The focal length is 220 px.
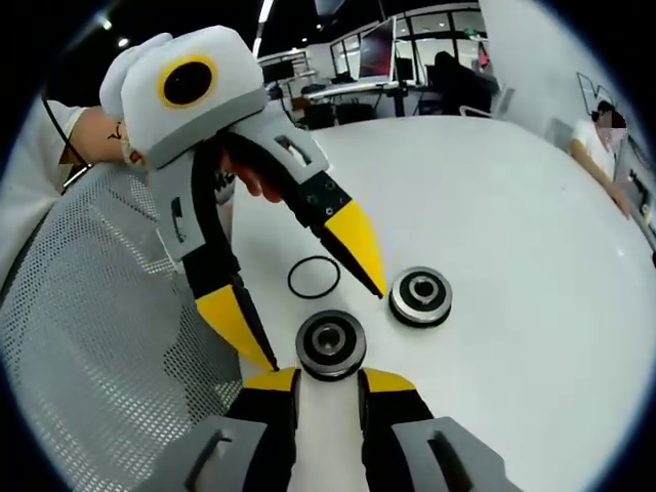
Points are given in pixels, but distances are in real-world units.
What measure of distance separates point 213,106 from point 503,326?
217 millimetres

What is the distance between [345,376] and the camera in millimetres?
115

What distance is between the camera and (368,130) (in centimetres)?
41.6

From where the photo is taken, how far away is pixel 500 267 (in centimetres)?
14.4

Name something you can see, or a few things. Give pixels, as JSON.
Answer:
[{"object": "loose black rubber ring", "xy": [315, 278]}]

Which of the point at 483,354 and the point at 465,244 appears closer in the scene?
the point at 483,354

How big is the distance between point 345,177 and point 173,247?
234 millimetres

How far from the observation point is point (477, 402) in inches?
3.47

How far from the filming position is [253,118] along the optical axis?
9.3cm

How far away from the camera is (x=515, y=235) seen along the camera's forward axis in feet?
0.53

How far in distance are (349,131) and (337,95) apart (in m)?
0.17

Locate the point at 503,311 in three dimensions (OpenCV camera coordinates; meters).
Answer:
(0.129, 0.037, 0.120)

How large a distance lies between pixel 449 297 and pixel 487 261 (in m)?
0.07

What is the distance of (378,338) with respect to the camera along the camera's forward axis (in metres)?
0.13

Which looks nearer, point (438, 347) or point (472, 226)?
point (438, 347)

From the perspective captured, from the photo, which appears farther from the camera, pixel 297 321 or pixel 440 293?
pixel 297 321

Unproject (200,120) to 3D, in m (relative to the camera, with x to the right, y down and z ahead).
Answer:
(-0.060, -0.065, 0.072)

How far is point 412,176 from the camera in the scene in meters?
0.25
